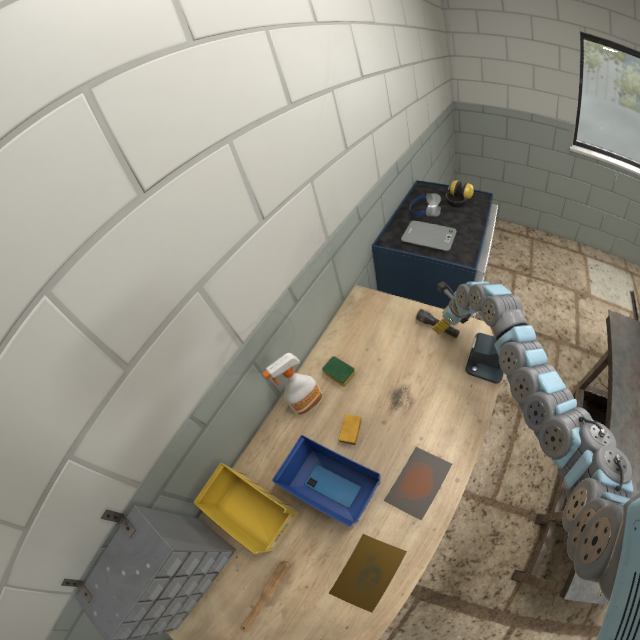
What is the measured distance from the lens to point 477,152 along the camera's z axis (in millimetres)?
2266

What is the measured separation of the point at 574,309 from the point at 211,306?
8.463ft

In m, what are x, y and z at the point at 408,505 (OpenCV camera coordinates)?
(0.236, 0.495, 0.674)

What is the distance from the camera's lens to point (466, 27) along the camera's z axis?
1.378 meters

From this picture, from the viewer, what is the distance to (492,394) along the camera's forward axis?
2.654 ft

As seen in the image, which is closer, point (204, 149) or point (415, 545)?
point (204, 149)

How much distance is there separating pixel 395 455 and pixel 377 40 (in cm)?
150.2

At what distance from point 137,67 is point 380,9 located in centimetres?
113.3

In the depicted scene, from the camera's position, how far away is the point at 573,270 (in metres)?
2.041

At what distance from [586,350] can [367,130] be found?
210.5 cm

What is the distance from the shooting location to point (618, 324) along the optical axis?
1.030 m

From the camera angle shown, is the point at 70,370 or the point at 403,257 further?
the point at 403,257

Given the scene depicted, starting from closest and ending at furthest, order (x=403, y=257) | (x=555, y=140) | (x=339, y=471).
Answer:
(x=339, y=471), (x=403, y=257), (x=555, y=140)

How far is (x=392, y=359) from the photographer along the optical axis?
3.207 feet

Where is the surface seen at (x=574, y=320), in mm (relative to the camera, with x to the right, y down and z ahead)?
(1990, 4, 1762)

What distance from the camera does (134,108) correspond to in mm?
338

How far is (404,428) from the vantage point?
0.822 m

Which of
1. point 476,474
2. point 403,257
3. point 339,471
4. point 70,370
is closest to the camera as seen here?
point 70,370

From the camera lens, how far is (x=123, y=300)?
1.475ft

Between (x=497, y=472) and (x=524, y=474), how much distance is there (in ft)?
0.579

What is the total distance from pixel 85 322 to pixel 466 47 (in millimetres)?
2974

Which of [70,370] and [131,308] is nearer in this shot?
[70,370]

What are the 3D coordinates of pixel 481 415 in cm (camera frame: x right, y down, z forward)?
(48.3, 28.6, 78.0)
